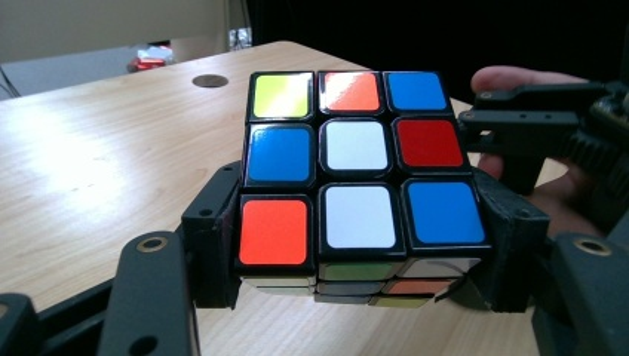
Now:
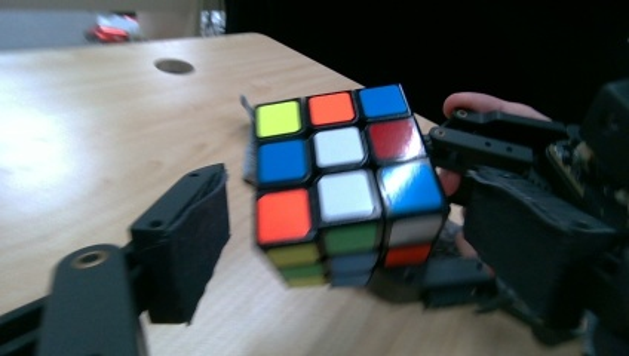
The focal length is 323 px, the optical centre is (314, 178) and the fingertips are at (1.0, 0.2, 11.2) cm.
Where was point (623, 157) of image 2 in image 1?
out of view
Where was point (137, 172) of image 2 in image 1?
[186, 180]
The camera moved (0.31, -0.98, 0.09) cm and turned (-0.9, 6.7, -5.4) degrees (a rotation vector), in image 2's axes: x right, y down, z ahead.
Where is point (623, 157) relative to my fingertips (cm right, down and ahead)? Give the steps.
In image 1: out of view, so can't triangulate
Depth: about 12.1 cm
Right of the camera = (x - centre x) * depth / focal length = (623 - 314) * 12.1 / 323 = 11.6 cm
Down from the camera = (y - centre y) * depth / focal length = (157 - 178) * 12.1 / 323 = -0.8 cm
Offset = (right, down, depth) - fingertips = (11.6, -0.8, 12.1) - (1.0, 0.2, 11.2) = (10.6, -1.0, 0.9) cm
Between the fingers? no
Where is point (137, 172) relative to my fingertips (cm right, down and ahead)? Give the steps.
In image 1: (186, 180)
Lens distortion: small
Without the rotation = (186, 180) rotated by (0.9, -6.7, 5.4) degrees = (141, 160)
Shift in y = 160 - 172 = -12 px
Pixels from centre = 160 - 178 = -18 px
Depth = (focal length * move down - pixels from centre * move ahead) / shift = (323 * (-0.98) - (-18) * 0.09) / (-12) = (-316.54 - (-1.62)) / (-12) = -314.92 / (-12) = 26.2 cm
Right of the camera: about -14.5 cm
Down from the camera: about -0.4 cm
Offset = (right, down, depth) - fingertips = (-14.5, -0.4, 26.2) - (1.0, 0.2, 11.2) = (-15.5, -0.6, 15.0) cm
Between the fingers? no
